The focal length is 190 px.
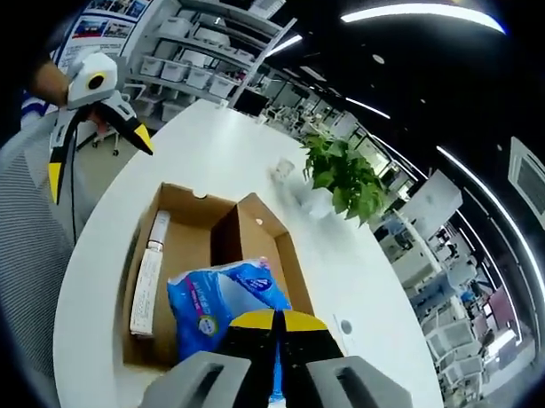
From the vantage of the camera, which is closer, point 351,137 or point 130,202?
point 130,202

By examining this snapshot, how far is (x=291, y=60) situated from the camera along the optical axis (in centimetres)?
497.1

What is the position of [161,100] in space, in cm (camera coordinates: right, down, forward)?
(-147.3, -142.0, 191.3)

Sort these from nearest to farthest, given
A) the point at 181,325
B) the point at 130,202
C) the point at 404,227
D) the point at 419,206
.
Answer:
the point at 181,325
the point at 130,202
the point at 404,227
the point at 419,206

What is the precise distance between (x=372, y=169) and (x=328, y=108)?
6716mm

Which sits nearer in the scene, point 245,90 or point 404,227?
point 245,90

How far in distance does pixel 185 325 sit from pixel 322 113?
7.258 metres

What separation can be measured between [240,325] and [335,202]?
1.820ft

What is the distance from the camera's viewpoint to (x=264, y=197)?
0.619 metres

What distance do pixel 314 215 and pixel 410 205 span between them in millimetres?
5163

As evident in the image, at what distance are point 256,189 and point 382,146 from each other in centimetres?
655.6

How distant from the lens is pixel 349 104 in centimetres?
566.9

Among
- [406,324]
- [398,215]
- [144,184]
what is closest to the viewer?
[144,184]

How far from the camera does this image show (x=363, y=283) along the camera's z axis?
55.6 centimetres

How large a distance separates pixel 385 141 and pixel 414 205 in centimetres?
249.6

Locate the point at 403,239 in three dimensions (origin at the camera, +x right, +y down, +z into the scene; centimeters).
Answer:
(293.1, 72.2, 341.2)

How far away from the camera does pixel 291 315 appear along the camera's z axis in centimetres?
9.0

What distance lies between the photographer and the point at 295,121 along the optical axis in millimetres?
6045

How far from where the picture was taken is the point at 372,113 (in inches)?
194.41

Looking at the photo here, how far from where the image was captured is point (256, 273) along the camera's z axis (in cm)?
14.1

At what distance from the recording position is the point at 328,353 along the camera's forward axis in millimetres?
55

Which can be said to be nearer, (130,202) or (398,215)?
(130,202)

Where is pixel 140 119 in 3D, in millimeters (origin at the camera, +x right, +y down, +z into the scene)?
(-1624, -1092, 1725)
